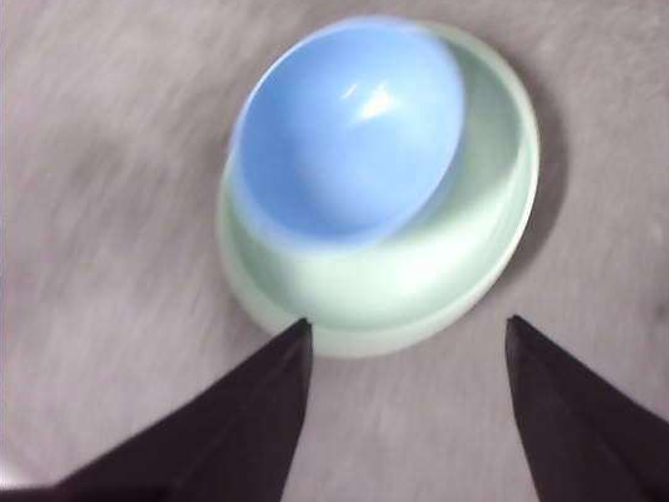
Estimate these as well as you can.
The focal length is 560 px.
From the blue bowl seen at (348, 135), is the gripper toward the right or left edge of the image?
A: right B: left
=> A
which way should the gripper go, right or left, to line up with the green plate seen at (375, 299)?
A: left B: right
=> A
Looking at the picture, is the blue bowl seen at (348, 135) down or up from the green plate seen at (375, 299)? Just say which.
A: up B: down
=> A
